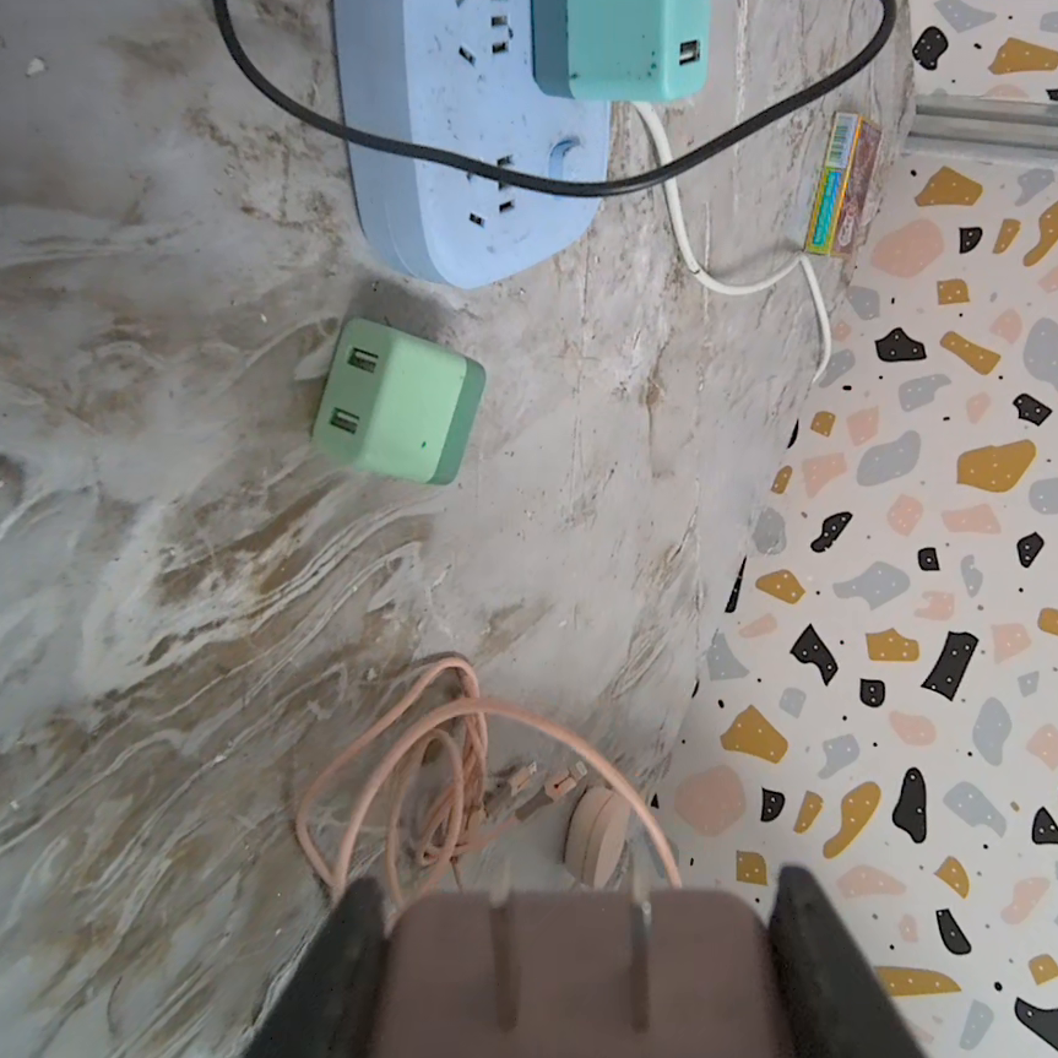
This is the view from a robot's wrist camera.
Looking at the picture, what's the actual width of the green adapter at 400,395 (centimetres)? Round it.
roughly 5 cm
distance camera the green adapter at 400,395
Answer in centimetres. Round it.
roughly 24 cm
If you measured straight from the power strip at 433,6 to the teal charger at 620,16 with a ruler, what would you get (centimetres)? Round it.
roughly 5 cm
